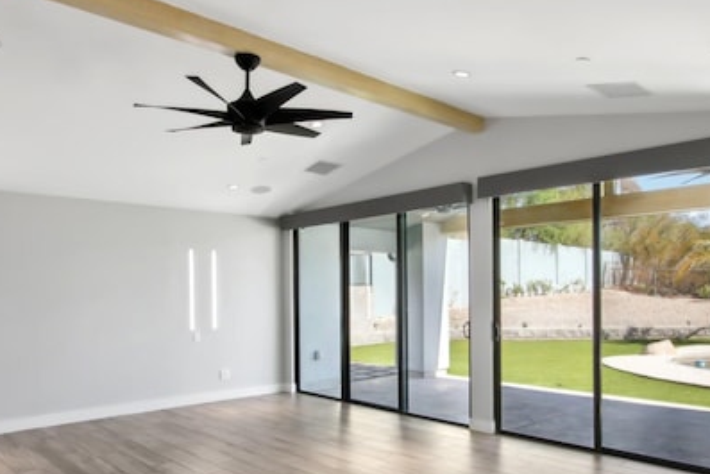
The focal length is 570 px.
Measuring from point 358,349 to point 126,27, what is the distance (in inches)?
195

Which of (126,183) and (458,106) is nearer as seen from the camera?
(458,106)

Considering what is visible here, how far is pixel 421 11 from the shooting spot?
3.15m

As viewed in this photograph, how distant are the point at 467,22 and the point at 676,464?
3722 mm

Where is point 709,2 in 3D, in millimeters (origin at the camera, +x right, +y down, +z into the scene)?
(1554, -1020, 2533)

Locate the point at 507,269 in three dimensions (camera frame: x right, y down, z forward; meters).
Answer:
(1.55, 0.33, 5.75)

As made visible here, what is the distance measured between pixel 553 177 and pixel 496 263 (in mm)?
1029

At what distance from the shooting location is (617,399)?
5264mm

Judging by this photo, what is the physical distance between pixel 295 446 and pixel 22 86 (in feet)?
12.1

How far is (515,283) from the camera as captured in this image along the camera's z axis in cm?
572

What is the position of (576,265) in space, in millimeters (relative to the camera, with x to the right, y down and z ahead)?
(2085, 274, 5284)

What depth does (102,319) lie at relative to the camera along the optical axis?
6.72 m

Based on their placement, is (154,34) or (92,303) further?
(92,303)

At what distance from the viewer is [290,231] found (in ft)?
27.5

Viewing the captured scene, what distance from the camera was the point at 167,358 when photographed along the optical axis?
7195 millimetres

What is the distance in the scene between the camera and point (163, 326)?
283 inches

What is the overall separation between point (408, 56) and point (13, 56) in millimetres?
2595

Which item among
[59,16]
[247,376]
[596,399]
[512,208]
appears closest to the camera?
[59,16]

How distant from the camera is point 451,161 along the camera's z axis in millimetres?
6185

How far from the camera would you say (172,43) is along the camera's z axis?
3.98m

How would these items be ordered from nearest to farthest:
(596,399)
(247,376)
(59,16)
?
(59,16)
(596,399)
(247,376)

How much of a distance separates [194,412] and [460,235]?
3821 mm

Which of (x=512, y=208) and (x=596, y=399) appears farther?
(x=512, y=208)
